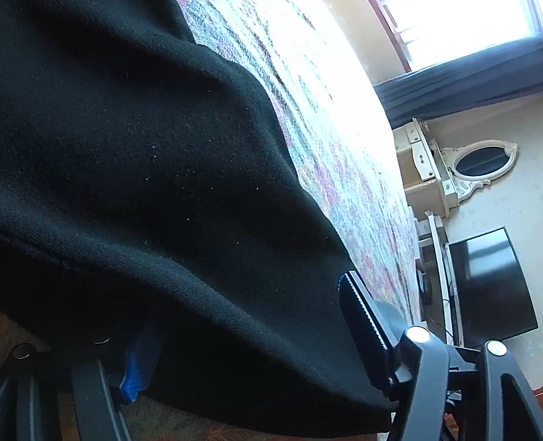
I want to know how far point column 211, row 435 is from the camera.
=> 12.0 cm
I want to know how far point column 171, row 211 is from the camera.
=> 11.4 cm
I want to know how far point column 287, row 51 is from the camera.
=> 36.8 cm
I want to know how far point column 73, row 271 is from the camera.
=> 6.9 cm
I want to know how far point column 82, row 223 is from the camera.
=> 8.1 cm
I want to know how far point column 455, row 3 is from the camera.
=> 198.1 cm
Checking: how far is point column 413, row 116 from my camera right now?
=> 274.0 cm
Taking depth into account, what's the distance between point column 171, row 211 and point column 211, row 435?
=> 11.7 cm
